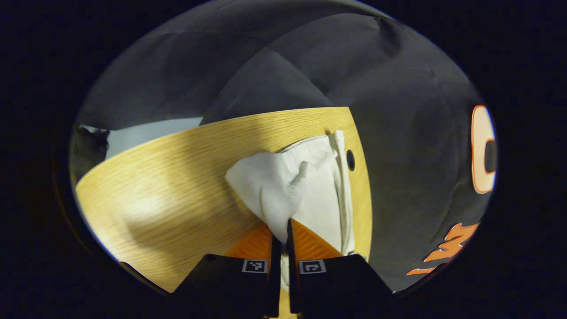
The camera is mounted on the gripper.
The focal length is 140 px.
Q: what depth is the spot at (293, 161) at
I need it in cm. Number only.
A: 16
Q: Quick one: the spot at (190, 121) or the spot at (276, 146), which is farther out from the camera?
A: spot at (190, 121)
Q: Estimate the distance between the camera and the spot at (316, 176). I need it in cm. Number only.
A: 19
Q: How far does the camera sit from the spot at (300, 157)? I need it in cm. Number only.
A: 18
